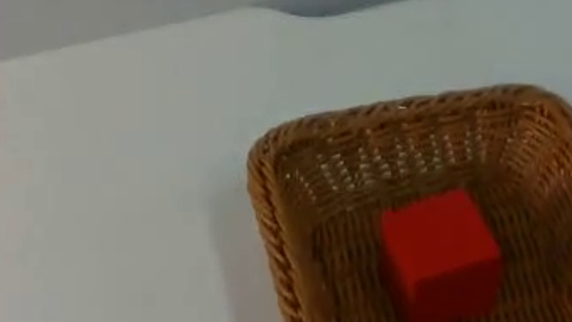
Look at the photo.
estimated width of the red cube - 6 centimetres.
estimated depth of the red cube - 52 centimetres.
